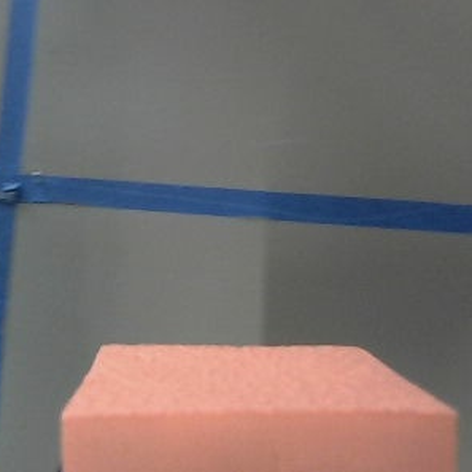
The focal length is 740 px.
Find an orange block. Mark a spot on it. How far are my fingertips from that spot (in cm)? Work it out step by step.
Where the fingertips would meet: pixel (238, 458), depth ~ 16.0 cm
Orange block: pixel (216, 460), depth ~ 10.8 cm
Forward = object depth - fingertip depth = 10.8 - 16.0 = -5.2 cm
Right of the fingertips ~ -0.7 cm
Down from the fingertips ~ -1.9 cm
Distance = sqrt(forward**2 + right**2 + down**2) = sqrt((-5.2)**2 + (-0.7)**2 + (-1.9)**2) = 5.6 cm
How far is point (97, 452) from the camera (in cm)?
10.8
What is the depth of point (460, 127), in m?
0.251
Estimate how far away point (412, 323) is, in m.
0.246
